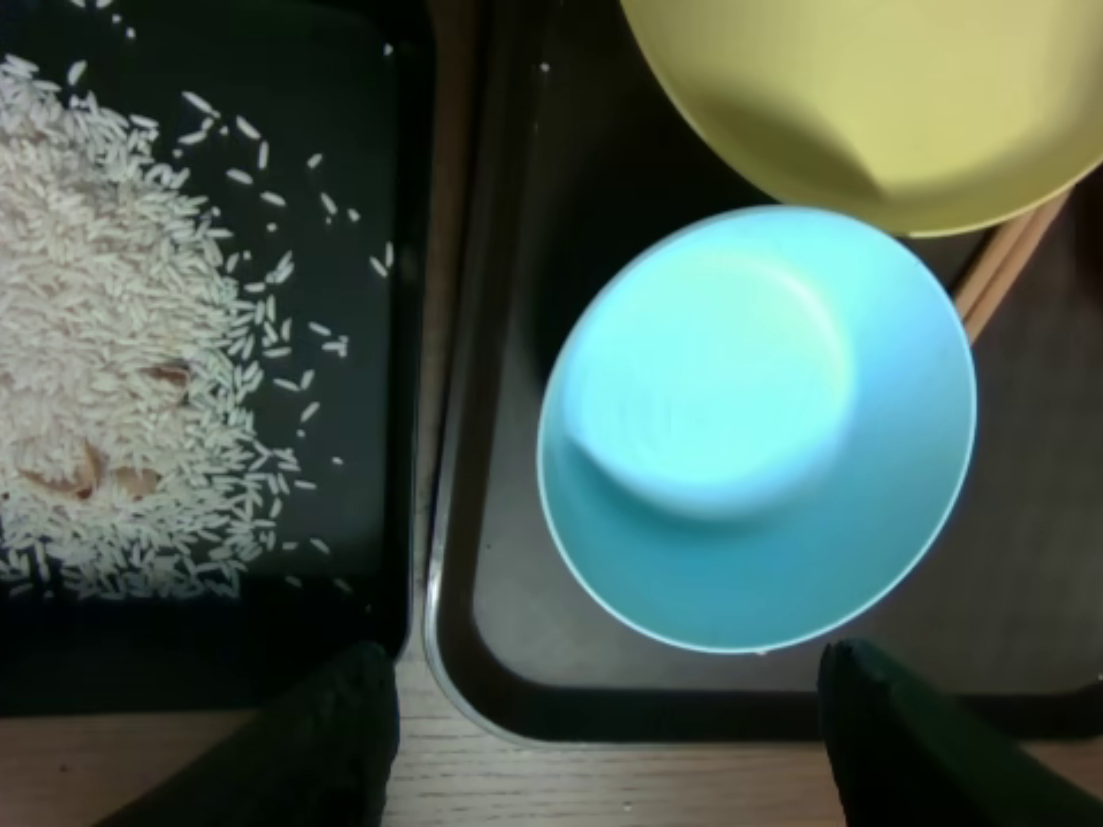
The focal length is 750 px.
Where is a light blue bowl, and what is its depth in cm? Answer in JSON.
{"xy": [759, 435], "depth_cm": 24.1}
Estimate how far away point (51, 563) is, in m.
0.210
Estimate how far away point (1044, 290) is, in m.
0.250
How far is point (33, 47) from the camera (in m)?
0.177
